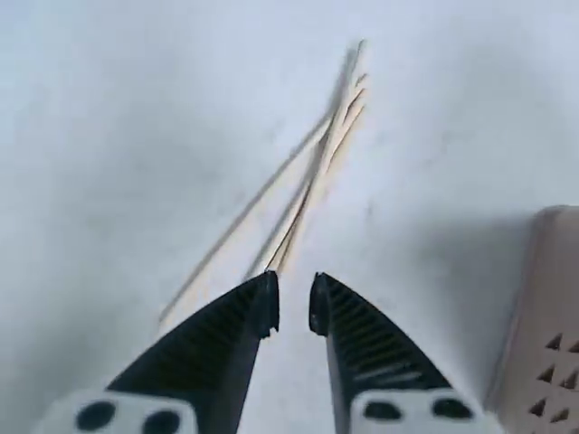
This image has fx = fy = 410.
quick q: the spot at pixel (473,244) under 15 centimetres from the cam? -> nope
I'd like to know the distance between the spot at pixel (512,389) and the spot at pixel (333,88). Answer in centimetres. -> 20.5 centimetres
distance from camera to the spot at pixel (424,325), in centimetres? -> 24.0 centimetres
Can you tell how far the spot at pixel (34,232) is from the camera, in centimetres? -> 24.3 centimetres
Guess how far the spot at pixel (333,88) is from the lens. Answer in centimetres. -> 26.7 centimetres
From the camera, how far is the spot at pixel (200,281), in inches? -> 9.5 inches
